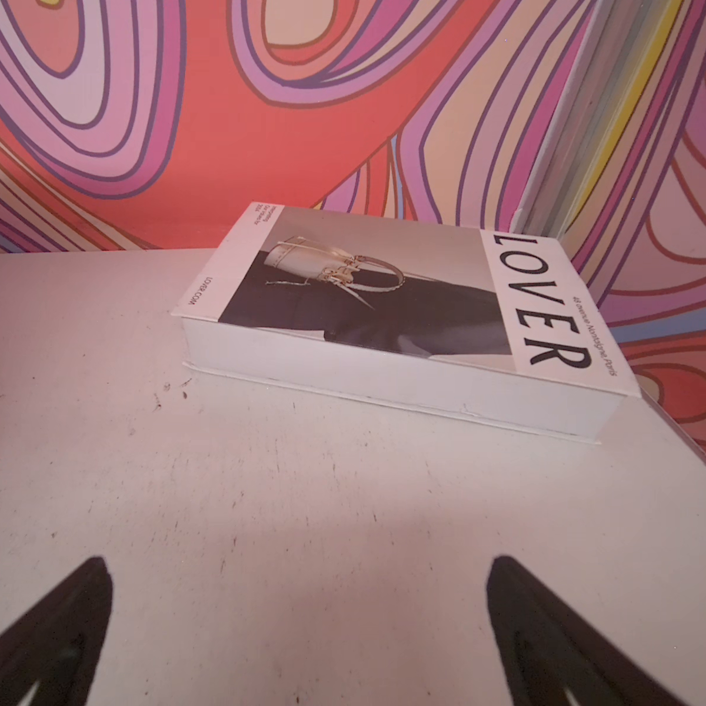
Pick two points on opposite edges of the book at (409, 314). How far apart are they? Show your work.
Physical size ~ 27.4 cm
Opposite edges: (193, 281), (617, 346)
Size in the image = sqrt((617 - 193)**2 + (346 - 281)**2) = 429 px
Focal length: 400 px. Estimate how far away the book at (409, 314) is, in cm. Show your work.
Distance from the camera = focal length * physical size / size in the image = 400 * 27.4 / 429 = 25.5 cm
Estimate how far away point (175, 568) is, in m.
0.181
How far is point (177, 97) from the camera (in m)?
0.355
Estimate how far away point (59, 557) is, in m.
0.183
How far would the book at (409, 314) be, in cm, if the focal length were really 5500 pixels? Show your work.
Distance from the camera = focal length * physical size / size in the image = 5500 * 27.4 / 429 = 351.3 cm
